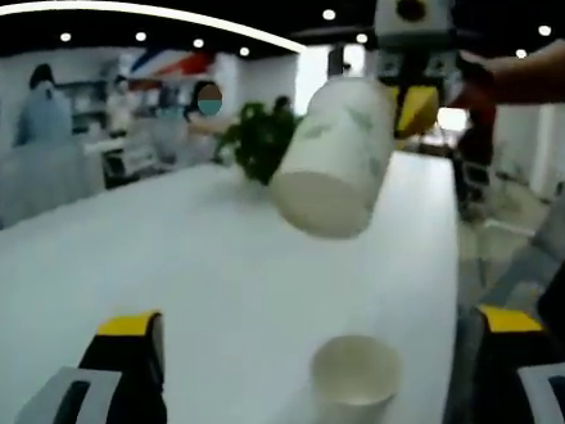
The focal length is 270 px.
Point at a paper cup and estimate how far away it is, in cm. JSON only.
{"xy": [326, 183], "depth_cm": 12.5}
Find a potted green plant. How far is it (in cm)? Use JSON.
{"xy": [258, 139], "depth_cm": 76.1}
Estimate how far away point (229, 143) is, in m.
0.82
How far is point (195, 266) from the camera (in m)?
0.48
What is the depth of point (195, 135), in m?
1.47
